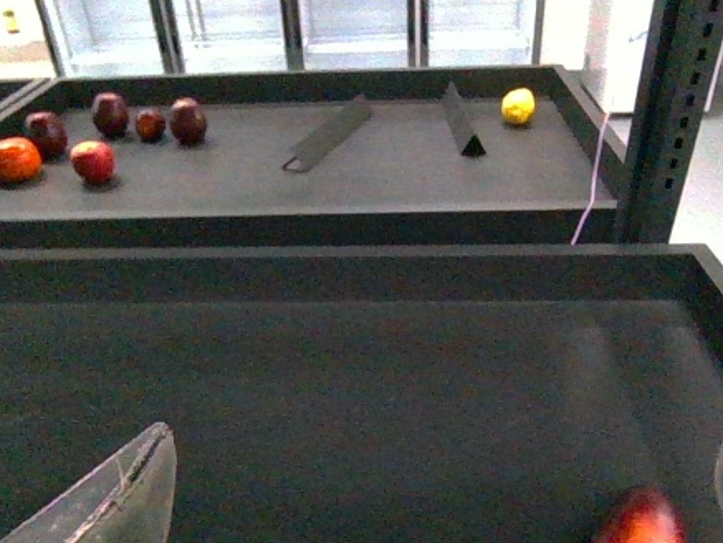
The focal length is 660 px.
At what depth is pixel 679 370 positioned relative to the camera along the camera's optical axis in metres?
0.72

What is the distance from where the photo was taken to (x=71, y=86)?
1.59 m

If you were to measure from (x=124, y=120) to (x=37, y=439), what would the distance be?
926 millimetres

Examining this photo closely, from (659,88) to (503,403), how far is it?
40.4cm

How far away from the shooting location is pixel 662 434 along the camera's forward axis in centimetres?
63.5

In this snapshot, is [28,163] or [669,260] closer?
[669,260]

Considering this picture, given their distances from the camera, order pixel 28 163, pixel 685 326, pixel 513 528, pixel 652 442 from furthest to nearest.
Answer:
pixel 28 163
pixel 685 326
pixel 652 442
pixel 513 528

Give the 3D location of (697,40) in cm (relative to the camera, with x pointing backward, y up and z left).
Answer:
(-68.8, 24.4, -35.4)

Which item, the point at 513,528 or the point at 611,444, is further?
the point at 611,444

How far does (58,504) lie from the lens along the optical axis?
77mm

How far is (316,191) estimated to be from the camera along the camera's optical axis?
44.92 inches

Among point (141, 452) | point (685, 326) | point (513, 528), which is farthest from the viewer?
point (685, 326)

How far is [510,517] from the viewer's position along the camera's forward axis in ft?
1.82

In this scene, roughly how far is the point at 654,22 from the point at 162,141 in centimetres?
97.9

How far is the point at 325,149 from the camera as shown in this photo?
4.217ft

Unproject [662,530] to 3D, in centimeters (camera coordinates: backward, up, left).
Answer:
(-46.9, -19.2, -22.4)

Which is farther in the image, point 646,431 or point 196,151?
point 196,151

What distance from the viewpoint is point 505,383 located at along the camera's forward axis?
71.1 cm

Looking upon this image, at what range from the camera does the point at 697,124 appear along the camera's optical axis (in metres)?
0.74

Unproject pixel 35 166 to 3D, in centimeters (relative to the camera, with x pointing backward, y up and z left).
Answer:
(-125.0, 19.4, 60.2)

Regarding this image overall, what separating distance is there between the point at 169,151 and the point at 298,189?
0.34 m

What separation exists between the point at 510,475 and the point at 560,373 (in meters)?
0.17

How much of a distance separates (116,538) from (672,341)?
0.79 m
